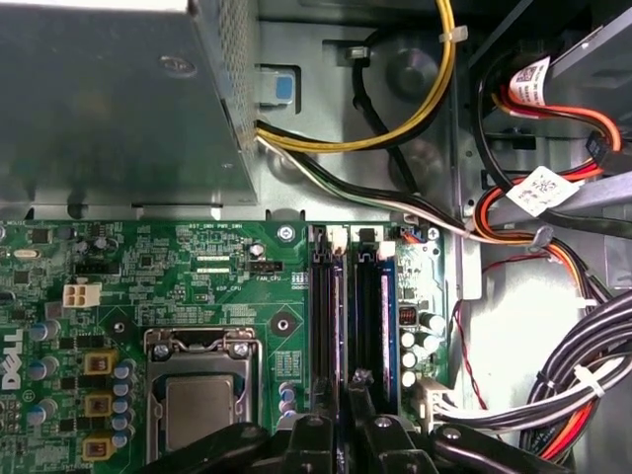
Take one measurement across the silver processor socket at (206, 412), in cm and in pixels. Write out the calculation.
Physical span ≈ 3.1 cm
Edges: (164, 414), (234, 411)
Span in pixels = √((234 - 164)² + (414 - 411)²) = 70 px
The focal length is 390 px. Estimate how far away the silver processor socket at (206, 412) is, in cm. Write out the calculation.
Distance from the camera = focal length · physical span / span in pixels = 390 · 3.1 / 70 = 17.3 cm
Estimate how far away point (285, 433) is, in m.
0.098
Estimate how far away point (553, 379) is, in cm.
15.0
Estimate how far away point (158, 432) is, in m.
0.172
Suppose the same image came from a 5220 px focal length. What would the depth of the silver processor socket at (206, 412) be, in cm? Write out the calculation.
Distance from the camera = focal length · physical span / span in pixels = 5220 · 3.1 / 70 = 231.2 cm
